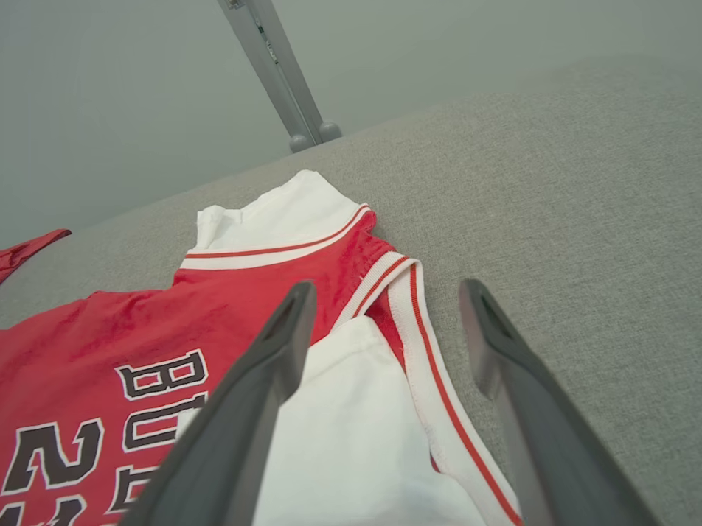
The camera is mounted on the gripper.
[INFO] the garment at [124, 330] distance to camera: 0.266 meters
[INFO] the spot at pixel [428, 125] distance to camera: 0.350 meters
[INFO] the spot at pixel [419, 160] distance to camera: 0.309 meters
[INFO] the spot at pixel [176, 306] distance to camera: 0.258 meters
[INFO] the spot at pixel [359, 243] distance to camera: 0.236 meters
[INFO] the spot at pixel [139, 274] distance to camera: 0.331 meters
